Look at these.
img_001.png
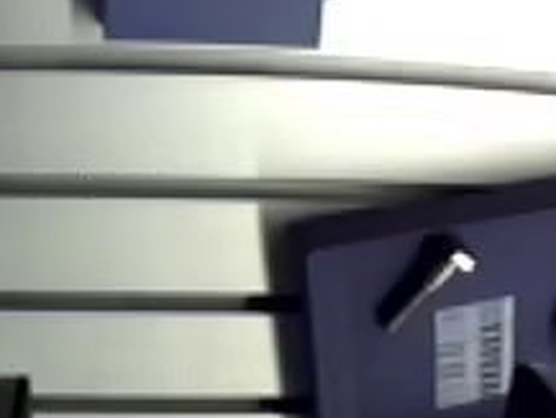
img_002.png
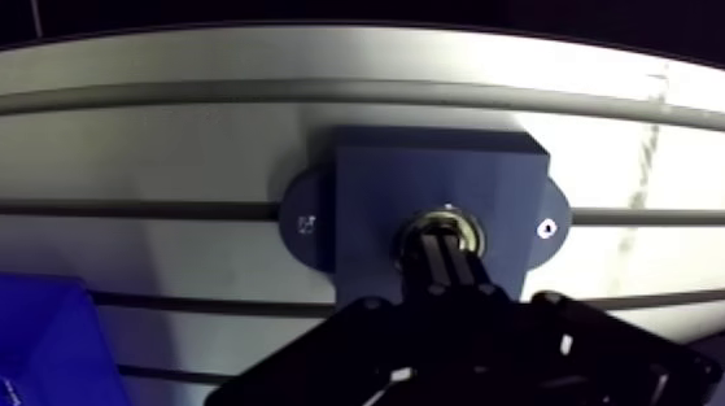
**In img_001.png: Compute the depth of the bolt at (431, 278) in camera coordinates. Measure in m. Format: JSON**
{"answer_m": 0.391}

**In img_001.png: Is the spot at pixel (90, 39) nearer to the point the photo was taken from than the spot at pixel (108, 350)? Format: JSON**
{"answer": true}

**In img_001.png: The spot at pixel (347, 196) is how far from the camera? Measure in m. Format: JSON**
{"answer_m": 0.396}

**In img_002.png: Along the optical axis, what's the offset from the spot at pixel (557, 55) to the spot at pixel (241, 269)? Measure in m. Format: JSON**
{"answer_m": 0.038}

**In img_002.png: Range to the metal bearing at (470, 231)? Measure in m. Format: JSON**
{"answer_m": 0.174}

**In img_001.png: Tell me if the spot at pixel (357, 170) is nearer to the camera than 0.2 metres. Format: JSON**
{"answer": false}

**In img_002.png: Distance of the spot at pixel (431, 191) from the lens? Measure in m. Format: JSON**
{"answer_m": 0.172}

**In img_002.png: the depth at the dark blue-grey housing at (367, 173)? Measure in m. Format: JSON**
{"answer_m": 0.168}

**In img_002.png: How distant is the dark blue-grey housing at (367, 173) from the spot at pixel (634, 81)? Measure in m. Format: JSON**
{"answer_m": 0.117}

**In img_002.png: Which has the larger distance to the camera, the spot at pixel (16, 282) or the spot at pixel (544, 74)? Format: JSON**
{"answer": "spot at pixel (16, 282)"}

